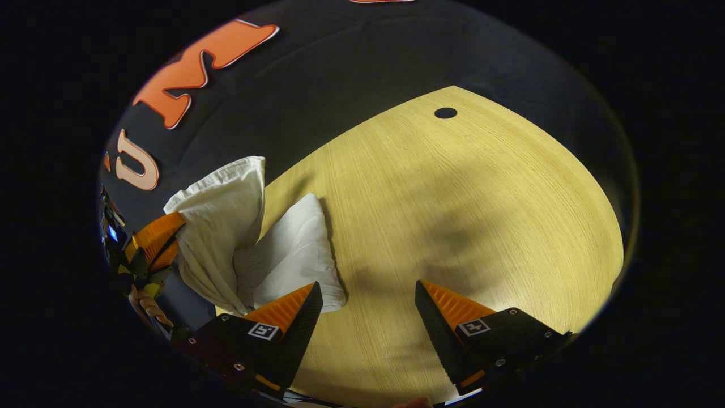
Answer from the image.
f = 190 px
- Tell me the distance from the camera to the spot at pixel (294, 140). Roughly is fine. Answer in a sentence.
- The estimated depth of the spot at pixel (294, 140) from the camera is 475 mm.
- Distance of the spot at pixel (329, 328) from the lens? Roughly is fine. Tell me briefly.
- The spot at pixel (329, 328) sits 232 mm from the camera.
- Using depth, how far is the spot at pixel (329, 328) from the spot at pixel (320, 181)? Roughly is fine. Answer in a sentence.
- As the crow flies, the spot at pixel (329, 328) to the spot at pixel (320, 181) is 359 mm.
- Distance of the spot at pixel (265, 106) from the lens? Roughly is fine. Answer in a sentence.
- The z-distance from the camera to the spot at pixel (265, 106) is 343 mm.
- The spot at pixel (388, 99) nearer to the lens than the spot at pixel (368, 315)?
- No
